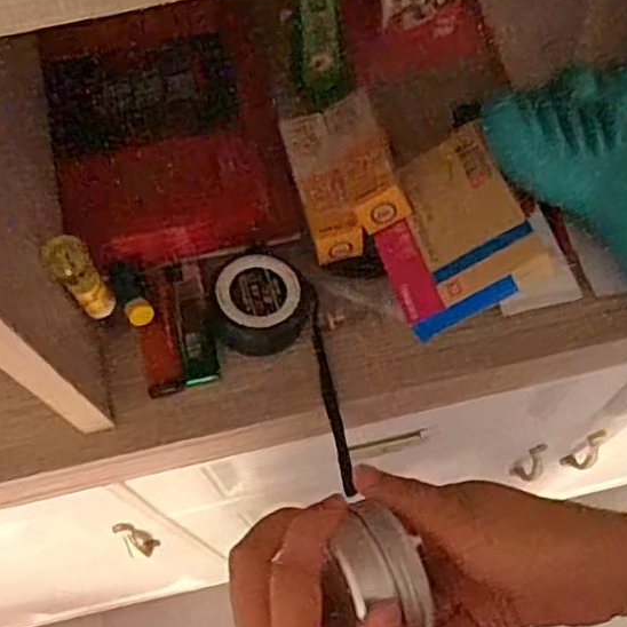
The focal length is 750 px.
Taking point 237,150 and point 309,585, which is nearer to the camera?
point 309,585

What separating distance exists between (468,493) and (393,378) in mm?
172

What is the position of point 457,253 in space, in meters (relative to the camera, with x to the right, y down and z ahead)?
(0.084, -0.035, 0.446)

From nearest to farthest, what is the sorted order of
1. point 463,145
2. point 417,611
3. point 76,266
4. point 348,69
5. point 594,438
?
point 417,611
point 76,266
point 463,145
point 348,69
point 594,438

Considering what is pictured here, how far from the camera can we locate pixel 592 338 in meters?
0.47

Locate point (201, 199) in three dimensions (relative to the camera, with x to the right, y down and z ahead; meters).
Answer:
(-0.074, -0.075, 0.513)

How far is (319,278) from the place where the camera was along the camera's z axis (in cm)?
48.2

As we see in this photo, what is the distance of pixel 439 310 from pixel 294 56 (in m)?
0.21

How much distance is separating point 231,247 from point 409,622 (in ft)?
0.96

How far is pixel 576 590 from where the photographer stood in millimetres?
305

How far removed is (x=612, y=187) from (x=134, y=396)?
0.33 metres

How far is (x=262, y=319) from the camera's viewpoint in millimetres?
447

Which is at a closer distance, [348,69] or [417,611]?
[417,611]

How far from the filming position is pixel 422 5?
0.53m

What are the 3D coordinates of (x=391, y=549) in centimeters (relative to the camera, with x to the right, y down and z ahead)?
(3.1, 9.2, 28.6)

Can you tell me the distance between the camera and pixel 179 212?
0.51m

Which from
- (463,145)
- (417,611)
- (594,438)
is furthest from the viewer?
(594,438)

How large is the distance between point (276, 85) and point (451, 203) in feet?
0.49

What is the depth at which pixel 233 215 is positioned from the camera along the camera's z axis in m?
0.51

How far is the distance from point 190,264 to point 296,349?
92mm

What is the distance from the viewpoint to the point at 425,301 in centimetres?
43.9

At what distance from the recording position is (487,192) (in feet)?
1.49
